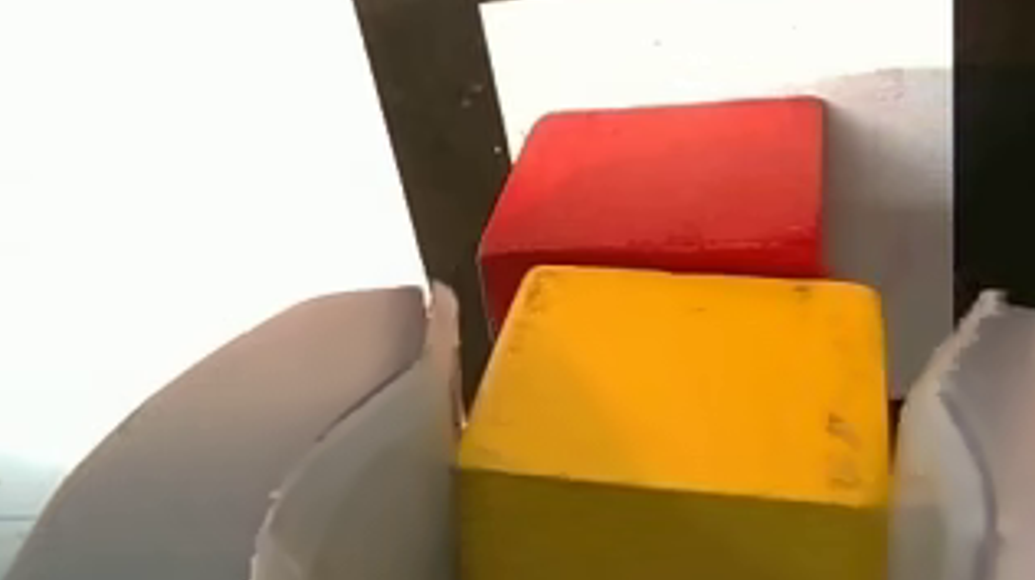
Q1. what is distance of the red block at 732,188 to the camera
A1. approx. 16 centimeters

